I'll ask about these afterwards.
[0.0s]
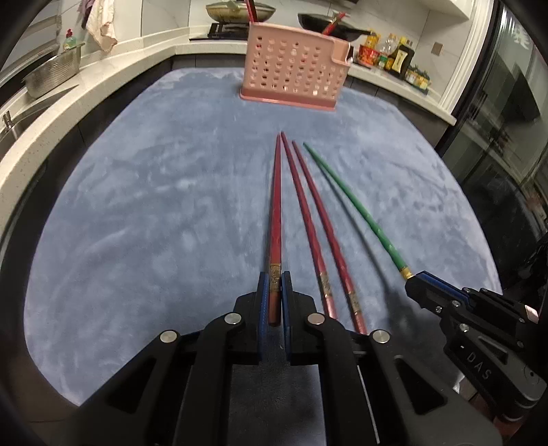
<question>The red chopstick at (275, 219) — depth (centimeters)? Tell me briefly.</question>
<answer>18.0 centimetres.</answer>
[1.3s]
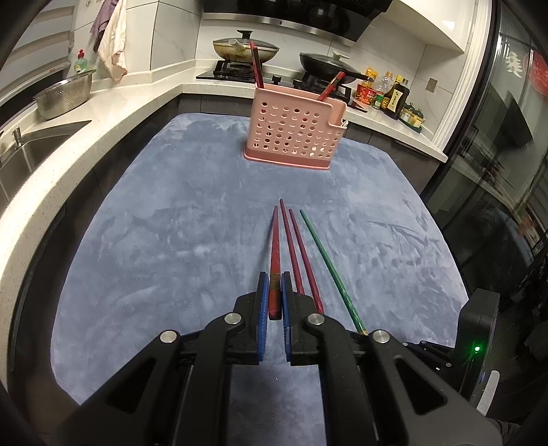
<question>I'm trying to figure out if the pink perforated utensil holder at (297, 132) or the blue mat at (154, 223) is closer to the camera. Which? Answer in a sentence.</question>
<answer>The blue mat is the nearer one.</answer>
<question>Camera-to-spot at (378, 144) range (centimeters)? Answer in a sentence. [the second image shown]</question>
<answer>The spot at (378, 144) sits about 83.0 centimetres away.</answer>
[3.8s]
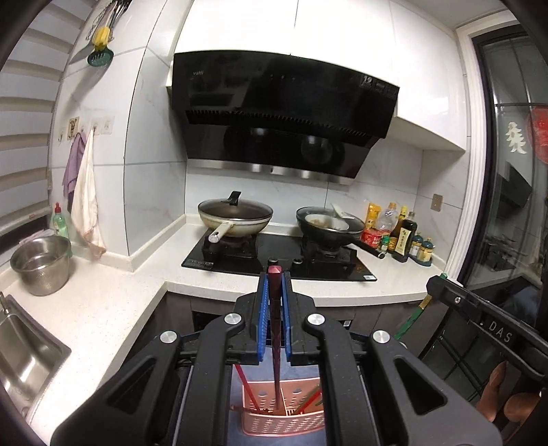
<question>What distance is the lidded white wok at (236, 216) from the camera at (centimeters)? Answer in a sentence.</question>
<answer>It's 79.3 centimetres away.</answer>
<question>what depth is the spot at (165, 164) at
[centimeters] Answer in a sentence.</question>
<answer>That's 81.0 centimetres.</answer>
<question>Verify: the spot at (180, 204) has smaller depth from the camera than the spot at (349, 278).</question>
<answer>no</answer>
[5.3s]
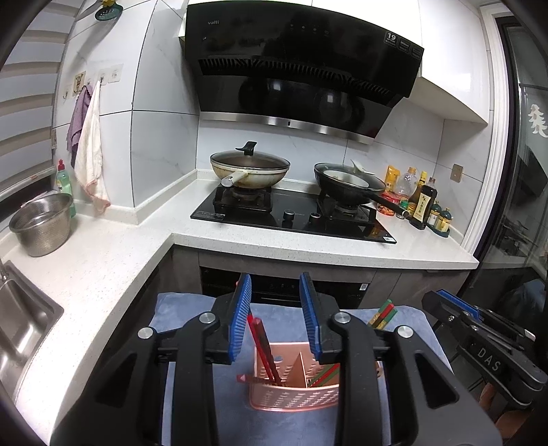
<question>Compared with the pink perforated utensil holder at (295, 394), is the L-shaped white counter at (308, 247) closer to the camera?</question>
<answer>no</answer>
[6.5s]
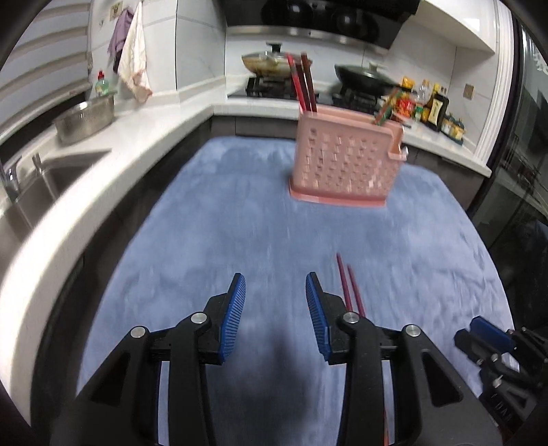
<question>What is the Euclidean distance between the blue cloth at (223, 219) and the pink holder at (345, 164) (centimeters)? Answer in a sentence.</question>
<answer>It comes to 20.6 centimetres.</answer>
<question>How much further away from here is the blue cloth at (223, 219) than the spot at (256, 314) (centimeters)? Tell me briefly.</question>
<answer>9.6 centimetres farther.</answer>
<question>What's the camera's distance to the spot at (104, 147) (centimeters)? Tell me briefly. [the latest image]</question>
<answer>Looks like 36.0 centimetres.</answer>
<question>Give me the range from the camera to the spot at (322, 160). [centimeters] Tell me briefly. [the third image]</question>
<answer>99.2 centimetres from the camera.</answer>
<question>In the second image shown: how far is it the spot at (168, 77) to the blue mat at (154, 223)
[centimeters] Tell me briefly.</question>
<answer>approx 81.5 centimetres</answer>
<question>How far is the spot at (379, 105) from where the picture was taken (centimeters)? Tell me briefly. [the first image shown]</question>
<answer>47.9 centimetres or so.</answer>
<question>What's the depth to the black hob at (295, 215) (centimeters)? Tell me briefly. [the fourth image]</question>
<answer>About 80.2 centimetres.</answer>
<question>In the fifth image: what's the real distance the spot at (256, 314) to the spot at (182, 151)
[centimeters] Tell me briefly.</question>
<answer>Approximately 46.5 centimetres.</answer>
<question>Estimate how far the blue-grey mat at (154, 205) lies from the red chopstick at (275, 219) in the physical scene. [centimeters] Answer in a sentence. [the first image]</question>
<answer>My estimate is 11.7 centimetres.</answer>
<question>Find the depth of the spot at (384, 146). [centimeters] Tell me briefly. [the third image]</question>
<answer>109.7 centimetres or so.</answer>
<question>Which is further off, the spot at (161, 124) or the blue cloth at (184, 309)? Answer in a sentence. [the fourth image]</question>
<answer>The spot at (161, 124) is the farther one.</answer>
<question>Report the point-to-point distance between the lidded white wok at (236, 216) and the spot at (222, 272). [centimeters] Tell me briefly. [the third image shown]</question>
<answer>Looks like 21.9 centimetres.</answer>
